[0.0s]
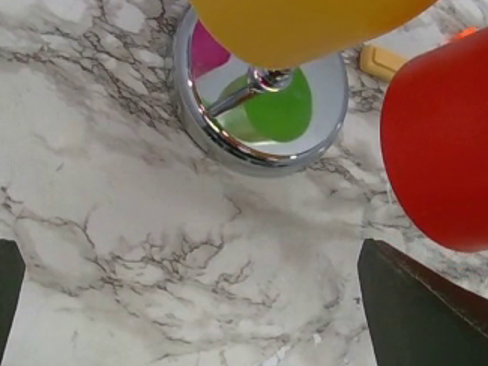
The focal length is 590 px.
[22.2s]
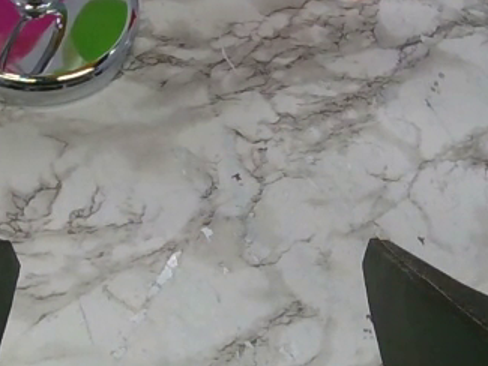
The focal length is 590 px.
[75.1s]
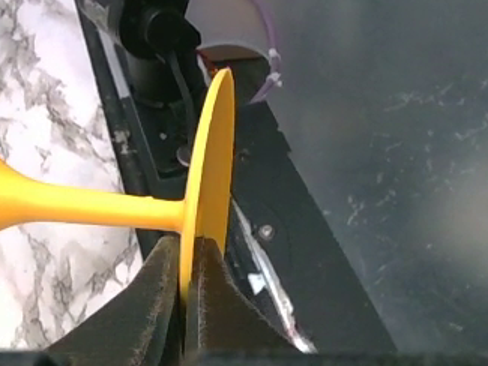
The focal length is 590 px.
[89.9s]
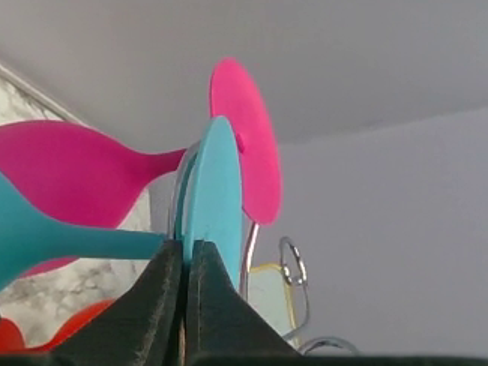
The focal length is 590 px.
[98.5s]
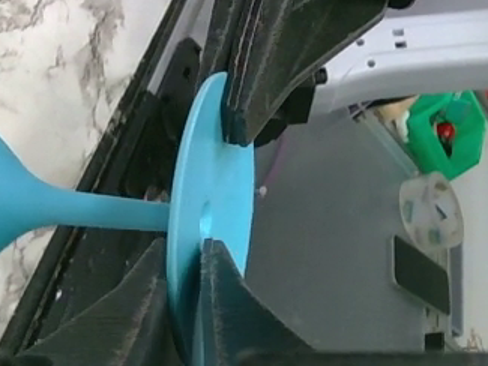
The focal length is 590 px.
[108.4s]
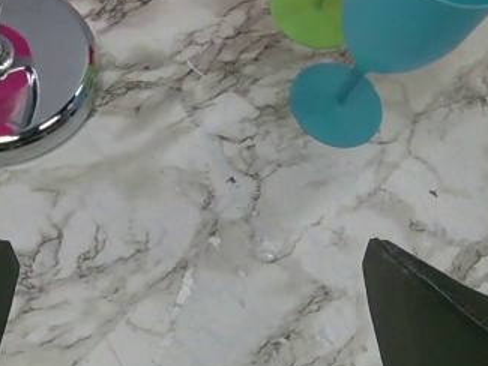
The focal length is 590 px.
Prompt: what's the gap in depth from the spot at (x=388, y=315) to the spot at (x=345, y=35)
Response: 23.3 cm

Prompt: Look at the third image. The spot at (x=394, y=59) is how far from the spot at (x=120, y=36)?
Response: 27.8 cm

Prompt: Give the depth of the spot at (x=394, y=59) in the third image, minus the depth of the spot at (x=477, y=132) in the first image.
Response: 38.2 cm

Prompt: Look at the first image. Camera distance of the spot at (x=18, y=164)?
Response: 34.9 cm

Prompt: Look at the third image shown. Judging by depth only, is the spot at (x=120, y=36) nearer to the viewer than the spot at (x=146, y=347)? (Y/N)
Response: N

